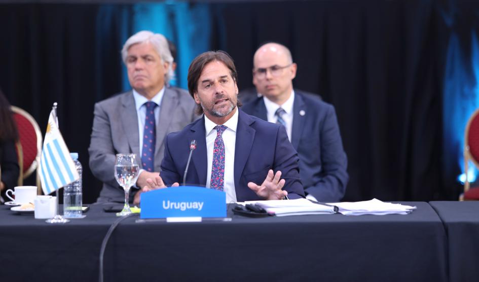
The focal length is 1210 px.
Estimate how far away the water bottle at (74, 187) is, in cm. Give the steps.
Edge pixels: (74, 152), (74, 218)
True size across the view ≈ 26.9 cm
Size in the image = 218 − 152 = 66 px
Distance = focal length × true size / size in the image = 1210 × 26.9 / 66 = 493.2 cm
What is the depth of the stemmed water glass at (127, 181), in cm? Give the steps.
Edge pixels: (127, 153), (127, 215)
True size across the view ≈ 25.5 cm
Size in the image = 215 − 153 = 62 px
Distance = focal length × true size / size in the image = 1210 × 25.5 / 62 = 497.7 cm
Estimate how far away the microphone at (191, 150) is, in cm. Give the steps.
Edge pixels: (194, 139), (184, 185)
True size across the view ≈ 19.3 cm
Size in the image = √((194 − 184)² + (185 − 139)²) = 47 px
Distance = focal length × true size / size in the image = 1210 × 19.3 / 47 = 496.9 cm
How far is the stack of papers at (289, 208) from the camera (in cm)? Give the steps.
Edge pixels: (242, 203), (336, 211)
True size across the view ≈ 37.4 cm
Size in the image = √((336 − 242)² + (211 − 203)²) = 94 px
Distance = focal length × true size / size in the image = 1210 × 37.4 / 94 = 481.4 cm
